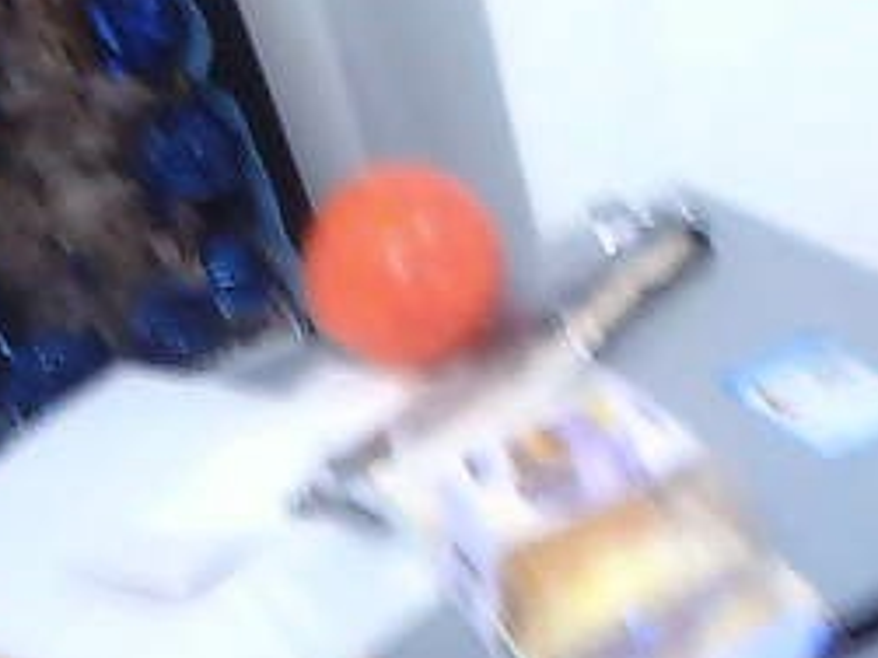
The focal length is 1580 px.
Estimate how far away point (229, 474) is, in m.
0.567
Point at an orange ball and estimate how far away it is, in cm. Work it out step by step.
Position in the image: (400, 250)
Edge pixels: (404, 166), (404, 365)
Size in the image = 365 - 166 = 199 px
Real size ≈ 7.5 cm
Distance from the camera = focal length * real size / size in the image = 1580 * 7.5 / 199 = 59.5 cm
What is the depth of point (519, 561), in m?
0.406
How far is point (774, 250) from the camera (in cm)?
64.9
